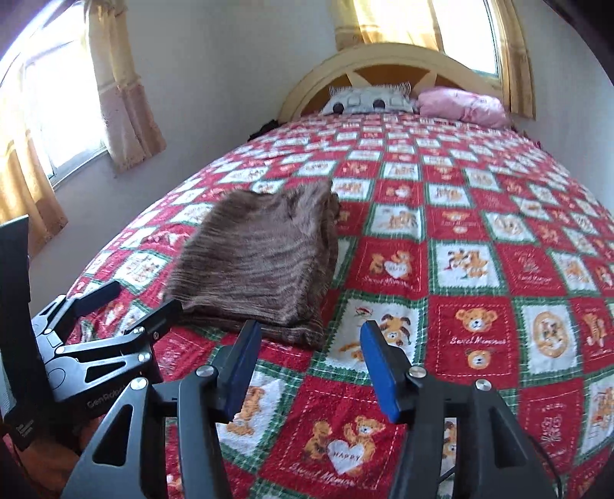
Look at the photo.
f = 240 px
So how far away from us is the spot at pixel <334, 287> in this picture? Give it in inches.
The depth is 9.6 in.
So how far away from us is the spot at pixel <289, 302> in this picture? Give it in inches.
The depth is 8.1 in.
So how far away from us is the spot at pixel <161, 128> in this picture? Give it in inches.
The depth is 46.7 in.
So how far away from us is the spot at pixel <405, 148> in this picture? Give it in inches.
The depth is 22.6 in.
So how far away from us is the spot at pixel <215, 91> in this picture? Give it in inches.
The depth is 59.7 in.
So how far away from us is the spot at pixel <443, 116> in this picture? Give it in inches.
The depth is 38.5 in.
